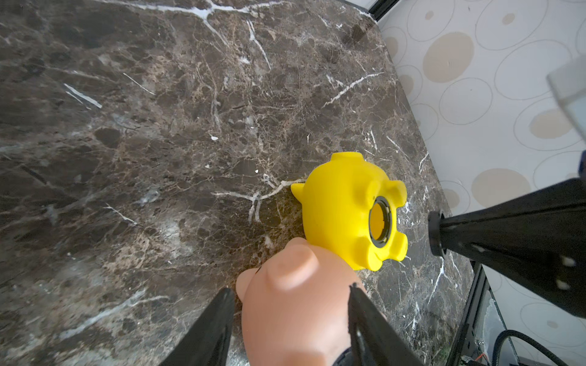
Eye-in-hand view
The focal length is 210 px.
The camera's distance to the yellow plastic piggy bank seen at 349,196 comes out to 18.4 centimeters.
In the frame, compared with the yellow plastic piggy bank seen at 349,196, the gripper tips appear lower.
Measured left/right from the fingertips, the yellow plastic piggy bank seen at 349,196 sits 5.3 centimeters right.
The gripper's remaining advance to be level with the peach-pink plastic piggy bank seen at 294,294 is 2.6 centimeters.
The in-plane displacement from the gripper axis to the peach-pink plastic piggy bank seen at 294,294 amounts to 0.3 centimeters right and 3.3 centimeters down.
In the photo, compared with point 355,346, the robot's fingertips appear higher.
